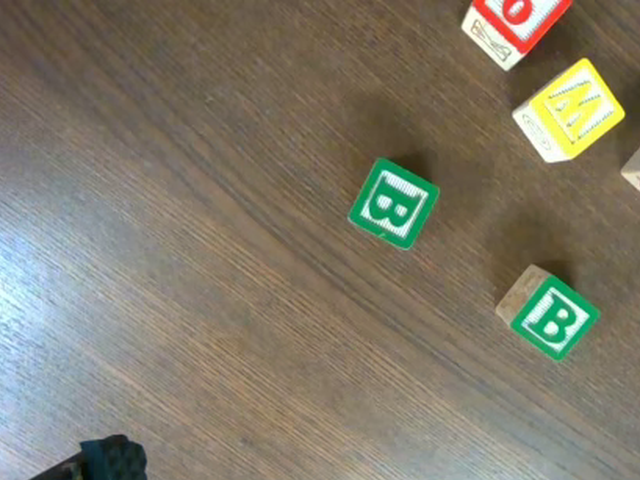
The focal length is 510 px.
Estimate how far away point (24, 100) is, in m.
0.237
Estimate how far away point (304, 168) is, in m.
0.243
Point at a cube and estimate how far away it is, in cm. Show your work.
Position in the image: (391, 208)
Endpoints: (377, 236), (410, 173)
Size in the image = √((410 - 377)² + (236 - 173)²) = 71 px
Real size ≈ 3.0 cm
Distance = focal length × real size / size in the image = 510 × 3.0 / 71 = 21.5 cm
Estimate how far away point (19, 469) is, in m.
0.271
